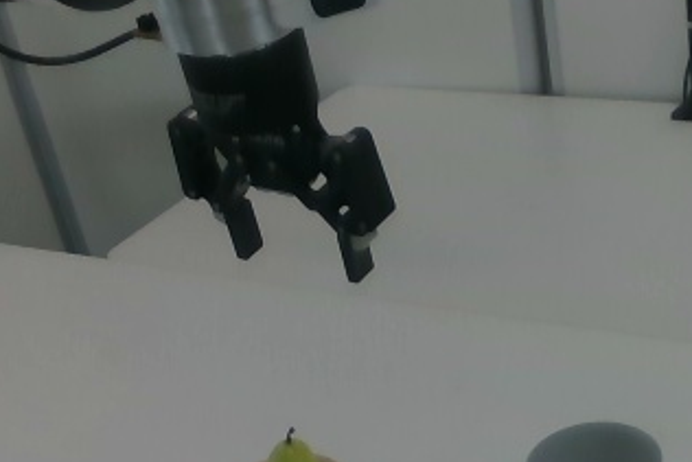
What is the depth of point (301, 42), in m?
0.79
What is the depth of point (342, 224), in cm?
82.9
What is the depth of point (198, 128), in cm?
85.0
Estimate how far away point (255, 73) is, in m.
0.77
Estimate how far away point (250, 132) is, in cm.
78.7
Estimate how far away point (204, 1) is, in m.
0.73
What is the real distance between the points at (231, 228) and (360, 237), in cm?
10.3
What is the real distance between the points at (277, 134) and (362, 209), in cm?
6.8
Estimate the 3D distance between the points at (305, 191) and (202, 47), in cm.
11.1
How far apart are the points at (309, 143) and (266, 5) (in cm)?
9.2
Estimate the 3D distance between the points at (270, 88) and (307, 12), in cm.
5.0
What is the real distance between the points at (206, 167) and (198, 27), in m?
0.16
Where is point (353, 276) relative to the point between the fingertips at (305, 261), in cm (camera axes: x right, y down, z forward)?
3.6, 1.3, -3.1
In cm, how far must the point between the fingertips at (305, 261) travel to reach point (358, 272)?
5.0
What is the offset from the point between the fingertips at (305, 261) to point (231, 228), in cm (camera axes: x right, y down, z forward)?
-4.9, -2.2, -0.2
